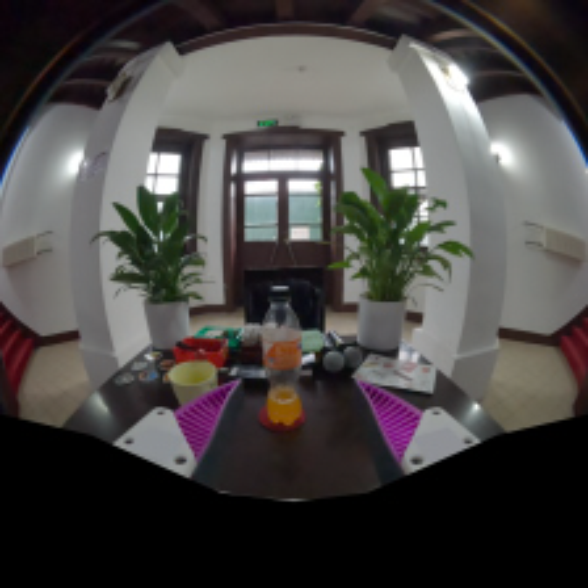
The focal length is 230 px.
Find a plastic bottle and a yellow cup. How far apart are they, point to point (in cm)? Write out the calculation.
Plastic bottle: pixel (279, 329), depth ≈ 32.6 cm
Yellow cup: pixel (187, 387), depth ≈ 32.8 cm
Difference across the image ≈ 18.8 cm
Depth difference = 32.8 − 32.6 = 0.2 cm
Distance = √(difference across the image² + depth difference²) = √(18.8² + 0.2²) = 18.8 cm
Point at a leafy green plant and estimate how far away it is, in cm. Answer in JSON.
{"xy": [392, 261], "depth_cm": 65.2}
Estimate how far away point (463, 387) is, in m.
1.063
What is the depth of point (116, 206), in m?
0.537
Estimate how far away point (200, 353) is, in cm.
42.3
